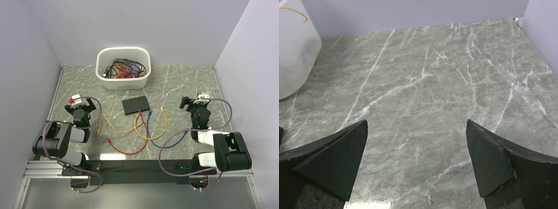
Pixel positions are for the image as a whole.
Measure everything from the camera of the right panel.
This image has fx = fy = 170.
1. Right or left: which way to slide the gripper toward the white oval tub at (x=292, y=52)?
left
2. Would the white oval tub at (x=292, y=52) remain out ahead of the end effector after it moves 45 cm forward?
No.
